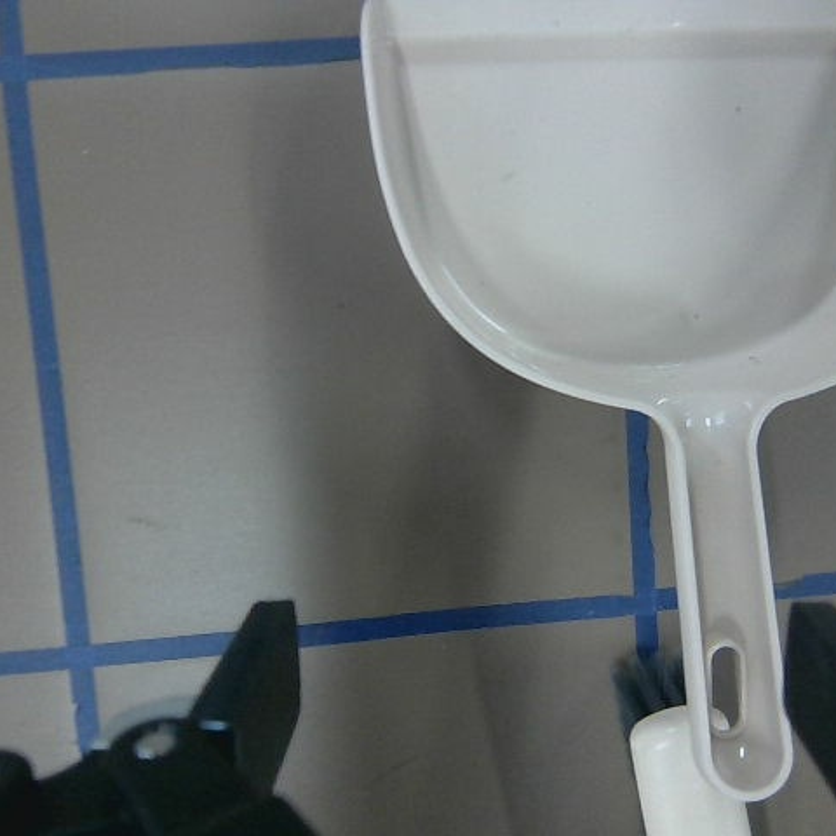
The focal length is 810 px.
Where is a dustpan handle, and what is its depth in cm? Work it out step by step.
Location: (711, 439)
Edges: (707, 400), (754, 797)
Apparent span = √((754 − 707)² + (797 − 400)²) = 400 px
Real span ≈ 13.1 cm
Distance = focal length × real span ÷ apparent span = 810 × 13.1 ÷ 400 = 26.5 cm
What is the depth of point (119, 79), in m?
0.313
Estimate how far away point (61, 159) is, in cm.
31.5
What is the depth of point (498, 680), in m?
0.344
